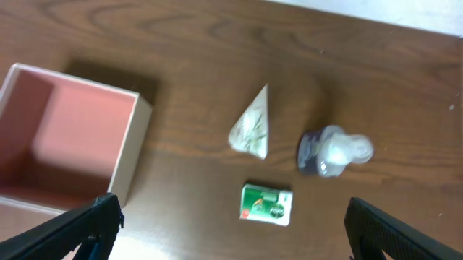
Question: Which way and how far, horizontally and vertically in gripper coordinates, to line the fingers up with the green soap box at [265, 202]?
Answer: 6.1 cm to the right; 21.4 cm down

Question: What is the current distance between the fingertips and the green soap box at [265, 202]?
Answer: 33.1 cm

